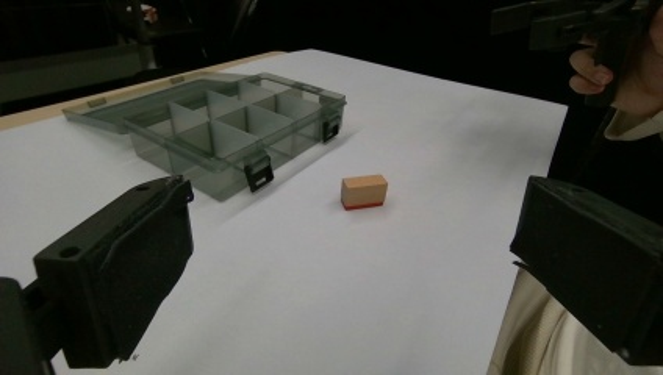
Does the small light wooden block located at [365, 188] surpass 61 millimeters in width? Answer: no
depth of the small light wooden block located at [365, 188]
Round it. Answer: approximately 28 centimeters
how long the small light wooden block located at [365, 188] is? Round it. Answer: approximately 4 centimeters
